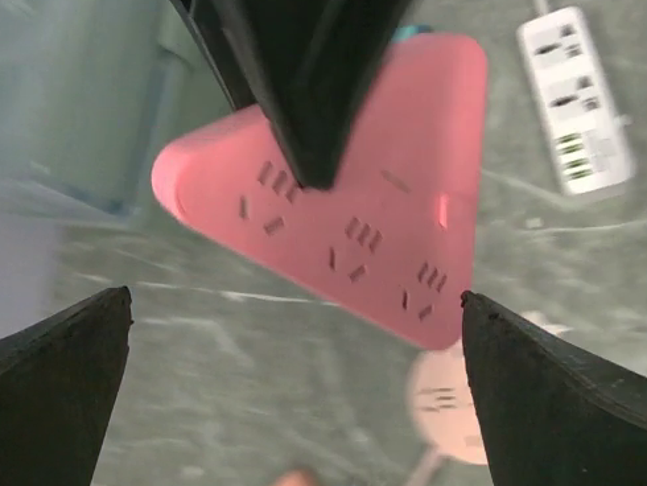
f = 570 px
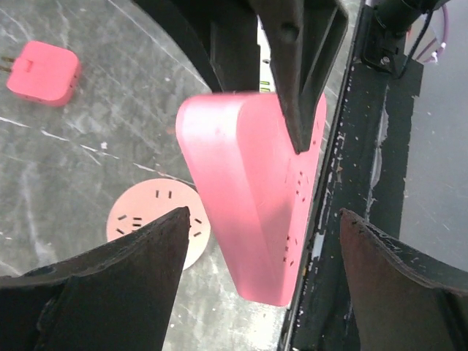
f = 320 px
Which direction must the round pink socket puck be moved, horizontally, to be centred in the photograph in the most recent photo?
Right
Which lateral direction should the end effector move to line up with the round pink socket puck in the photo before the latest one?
Right
